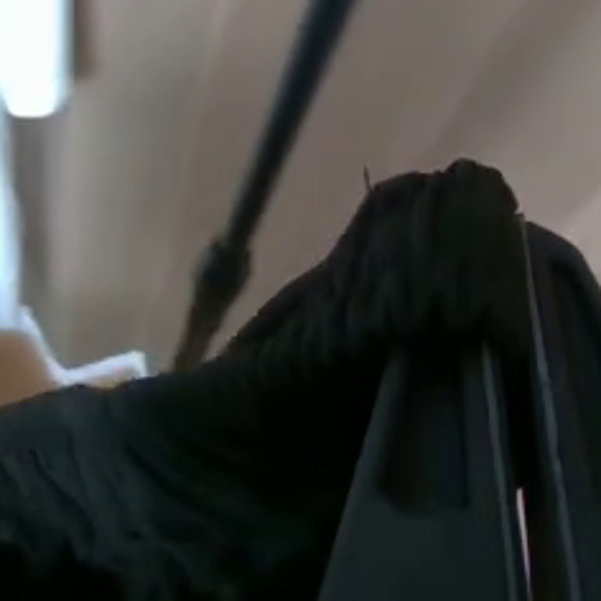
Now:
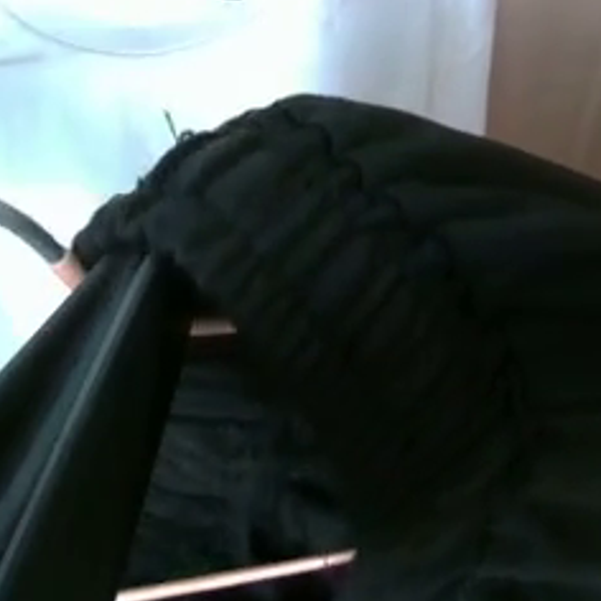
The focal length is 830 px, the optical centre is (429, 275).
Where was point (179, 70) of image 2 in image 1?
out of view
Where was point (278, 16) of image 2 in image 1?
out of view
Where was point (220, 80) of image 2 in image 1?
out of view
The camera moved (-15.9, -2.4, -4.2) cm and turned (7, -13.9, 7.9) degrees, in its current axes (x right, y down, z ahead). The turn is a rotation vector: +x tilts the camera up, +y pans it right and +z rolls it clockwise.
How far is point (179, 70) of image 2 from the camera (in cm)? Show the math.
Same point in image 1: out of view, so can't triangulate
Depth by eye ~ 51.7 cm
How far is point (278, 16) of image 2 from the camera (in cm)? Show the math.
Same point in image 1: out of view, so can't triangulate
Depth by eye ~ 53.2 cm
